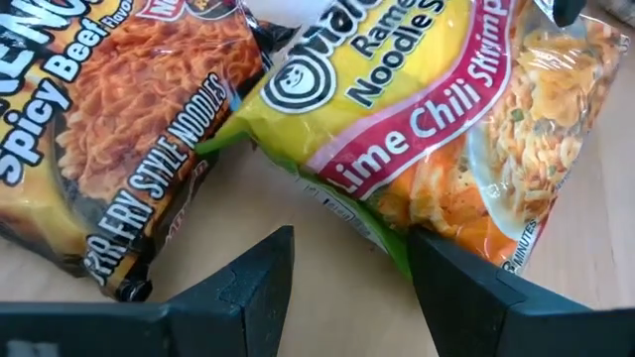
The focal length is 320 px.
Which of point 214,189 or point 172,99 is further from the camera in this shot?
point 214,189

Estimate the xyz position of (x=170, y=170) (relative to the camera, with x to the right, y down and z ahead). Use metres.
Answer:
(-0.042, -0.003, 0.090)

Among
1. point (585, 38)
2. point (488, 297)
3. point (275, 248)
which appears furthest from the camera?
point (585, 38)

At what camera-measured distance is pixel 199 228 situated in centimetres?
11.4

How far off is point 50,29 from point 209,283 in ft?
0.311

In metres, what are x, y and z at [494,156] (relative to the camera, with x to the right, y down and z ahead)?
(0.056, -0.008, 0.103)

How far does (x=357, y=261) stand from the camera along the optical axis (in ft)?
0.395

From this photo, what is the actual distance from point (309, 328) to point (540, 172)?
0.094m

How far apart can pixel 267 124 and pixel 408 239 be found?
5.8 cm

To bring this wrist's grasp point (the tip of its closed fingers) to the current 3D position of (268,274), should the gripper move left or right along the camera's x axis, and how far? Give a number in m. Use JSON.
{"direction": "left", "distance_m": 0.022}

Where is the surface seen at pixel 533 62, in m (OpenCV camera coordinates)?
(0.078, -0.044, 0.117)

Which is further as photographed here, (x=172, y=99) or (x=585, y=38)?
(x=585, y=38)

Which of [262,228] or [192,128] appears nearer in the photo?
[192,128]

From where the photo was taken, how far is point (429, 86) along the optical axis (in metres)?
0.102

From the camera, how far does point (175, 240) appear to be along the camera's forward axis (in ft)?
0.360

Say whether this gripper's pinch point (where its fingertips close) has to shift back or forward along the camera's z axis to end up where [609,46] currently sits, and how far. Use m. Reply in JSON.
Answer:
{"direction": "forward", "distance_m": 0.023}

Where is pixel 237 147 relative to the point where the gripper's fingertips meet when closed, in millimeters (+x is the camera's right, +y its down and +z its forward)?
(-45, -34, 27)

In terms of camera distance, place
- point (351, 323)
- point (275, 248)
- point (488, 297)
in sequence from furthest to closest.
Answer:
point (351, 323) → point (275, 248) → point (488, 297)

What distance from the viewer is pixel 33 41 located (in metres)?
0.094

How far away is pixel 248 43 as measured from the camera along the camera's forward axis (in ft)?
0.389

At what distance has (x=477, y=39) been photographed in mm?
112

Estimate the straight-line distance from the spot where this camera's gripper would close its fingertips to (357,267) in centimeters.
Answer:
1.6

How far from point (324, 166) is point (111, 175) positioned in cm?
5.7

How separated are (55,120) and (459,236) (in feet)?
0.387

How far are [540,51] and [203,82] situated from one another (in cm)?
12.3

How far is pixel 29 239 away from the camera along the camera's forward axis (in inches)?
3.20

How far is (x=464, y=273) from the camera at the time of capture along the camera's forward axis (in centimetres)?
7.1
